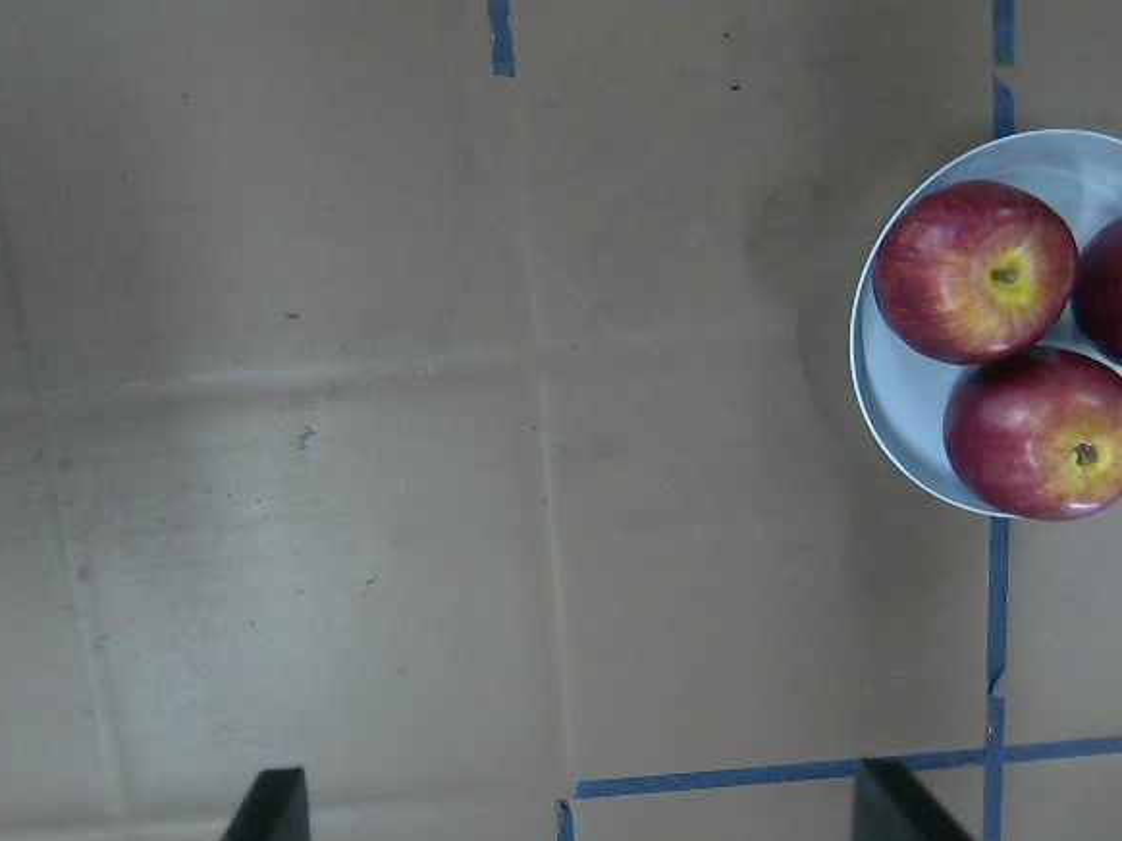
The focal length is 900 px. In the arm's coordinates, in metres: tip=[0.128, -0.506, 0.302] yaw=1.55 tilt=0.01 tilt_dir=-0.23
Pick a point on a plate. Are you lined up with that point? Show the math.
Plate: pixel (1068, 168)
Spot straight below the gripper: (535, 504)
Gap right in the image ≈ 0.256 m
Gap up in the image ≈ 0.159 m
Image right, in the arm's axes = (cos(yaw), sin(yaw)) = (cos(1.55), sin(1.55)) = (0.021, 1.000)
Image up, in the arm's axes = (-sin(yaw), cos(yaw)) = (-1.000, 0.021)
Move = gap right × image right + gap up × image up = 0.256 × (0.021, 1.000) + 0.159 × (-1.000, 0.021) = (-0.154, 0.259) m
Target = tip + move = (0.128, -0.506) + (-0.154, 0.259) = (-0.026, -0.247) m
Distance to move = √((-0.154)² + 0.259²) = 0.301 m
Lined up (within 0.02 m)? 0.301 ≥ 0.02, so no
